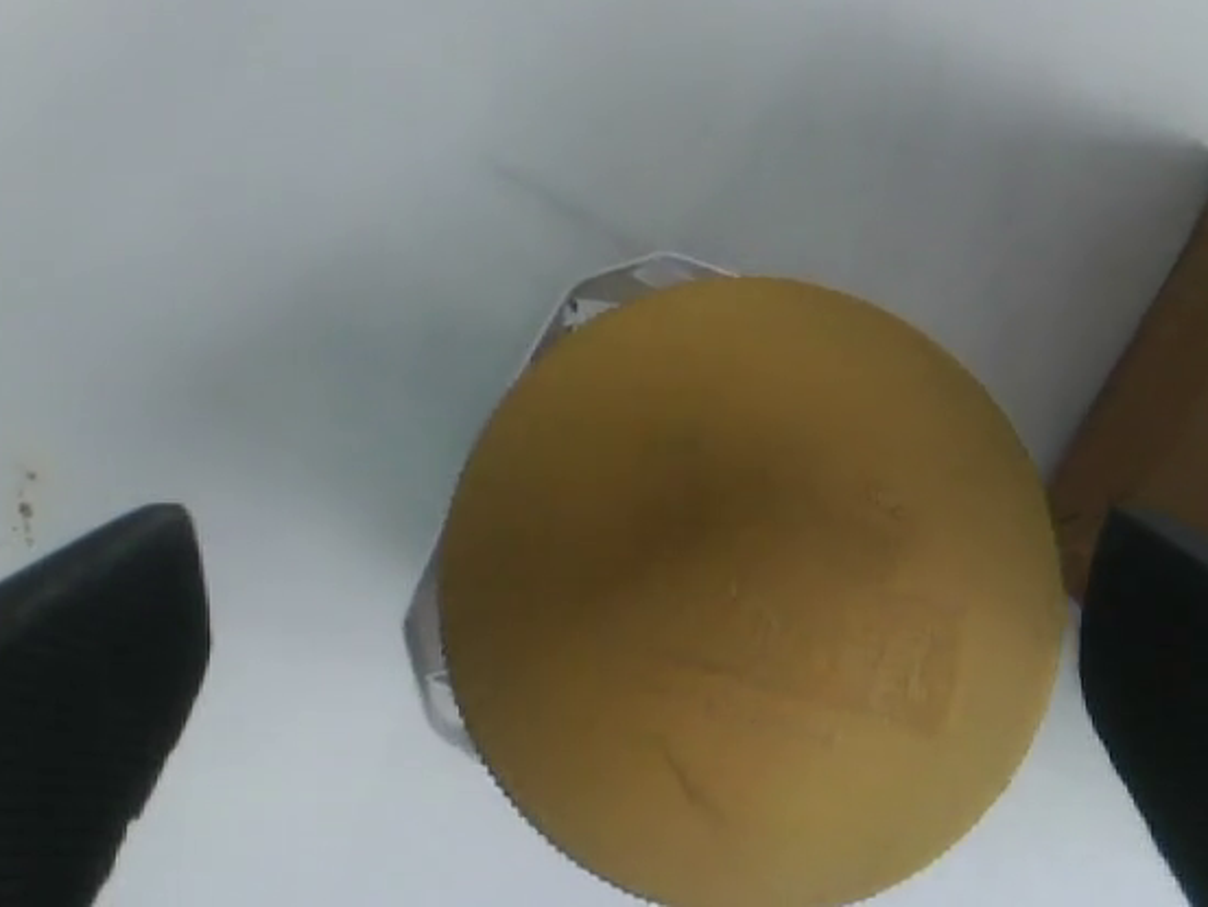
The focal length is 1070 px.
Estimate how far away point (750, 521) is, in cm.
15.9
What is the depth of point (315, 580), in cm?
31.3
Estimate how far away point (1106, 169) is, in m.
0.343
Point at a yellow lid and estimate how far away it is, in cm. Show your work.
Location: (754, 610)
Edge pixels: (440, 593), (1062, 593)
Span in pixels = 1062 - 440 = 622 px
Actual span ≈ 9.2 cm
Distance from the camera = focal length * actual span / span in pixels = 1070 * 9.2 / 622 = 15.8 cm
